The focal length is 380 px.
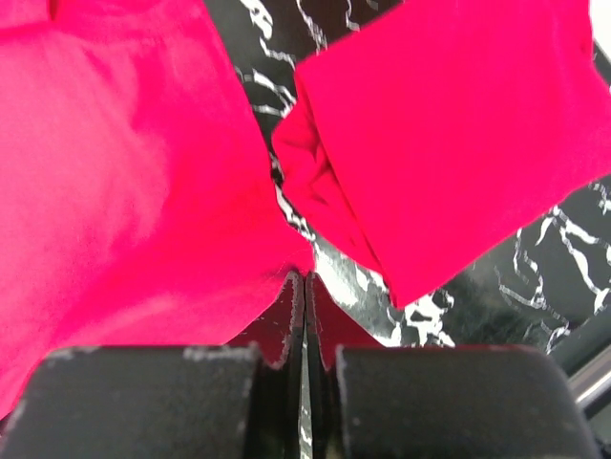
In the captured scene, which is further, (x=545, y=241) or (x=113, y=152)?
(x=545, y=241)

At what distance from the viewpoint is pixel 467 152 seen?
10.34 inches

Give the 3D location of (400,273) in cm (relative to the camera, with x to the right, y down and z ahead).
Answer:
(6.4, 2.8, 26.2)

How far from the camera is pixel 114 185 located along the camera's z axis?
0.274 meters

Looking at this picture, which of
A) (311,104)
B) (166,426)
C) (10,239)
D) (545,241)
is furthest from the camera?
(545,241)

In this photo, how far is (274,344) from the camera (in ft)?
0.261

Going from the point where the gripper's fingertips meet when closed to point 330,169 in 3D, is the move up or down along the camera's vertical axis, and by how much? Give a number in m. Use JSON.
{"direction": "up", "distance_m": 0.065}

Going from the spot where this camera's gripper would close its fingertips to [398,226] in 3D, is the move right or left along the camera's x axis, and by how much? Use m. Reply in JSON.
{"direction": "right", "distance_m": 0.064}

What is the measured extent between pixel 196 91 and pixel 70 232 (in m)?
0.141

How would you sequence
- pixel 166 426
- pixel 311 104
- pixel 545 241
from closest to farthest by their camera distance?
pixel 166 426, pixel 311 104, pixel 545 241

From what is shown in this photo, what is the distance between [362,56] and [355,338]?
0.735ft

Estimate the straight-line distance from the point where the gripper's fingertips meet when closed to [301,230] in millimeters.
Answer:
138

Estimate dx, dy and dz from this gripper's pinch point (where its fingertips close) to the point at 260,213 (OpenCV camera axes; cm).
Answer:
(-3.5, -3.4, 13.1)

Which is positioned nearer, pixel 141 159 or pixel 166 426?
pixel 166 426

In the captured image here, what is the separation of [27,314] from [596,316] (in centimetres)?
44.2

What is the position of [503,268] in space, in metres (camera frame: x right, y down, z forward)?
(0.154, 0.027, 0.295)

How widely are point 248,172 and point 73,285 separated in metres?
0.155

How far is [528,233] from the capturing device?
0.296 m

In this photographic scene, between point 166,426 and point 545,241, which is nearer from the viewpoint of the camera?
point 166,426

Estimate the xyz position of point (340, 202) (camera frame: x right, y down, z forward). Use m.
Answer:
(0.022, -0.022, 0.266)

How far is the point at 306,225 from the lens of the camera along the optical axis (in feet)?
0.940

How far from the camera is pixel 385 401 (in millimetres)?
31

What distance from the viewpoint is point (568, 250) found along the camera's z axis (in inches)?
11.73

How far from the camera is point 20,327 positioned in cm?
27.2

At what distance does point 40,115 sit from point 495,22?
336mm

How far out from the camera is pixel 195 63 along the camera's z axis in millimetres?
277

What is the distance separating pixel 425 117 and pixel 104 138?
0.232 meters
